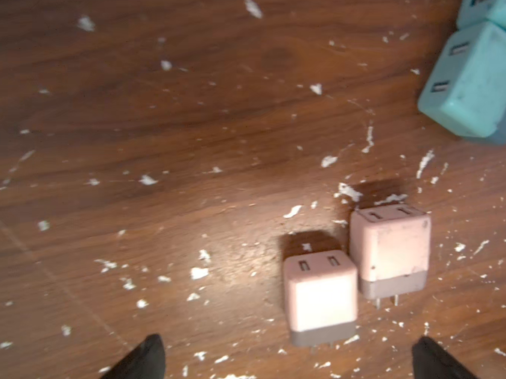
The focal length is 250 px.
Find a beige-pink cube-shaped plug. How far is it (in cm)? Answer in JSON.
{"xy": [321, 276], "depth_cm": 14.1}
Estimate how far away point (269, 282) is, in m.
0.16
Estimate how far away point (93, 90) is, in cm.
11.4
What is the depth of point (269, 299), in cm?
16.7
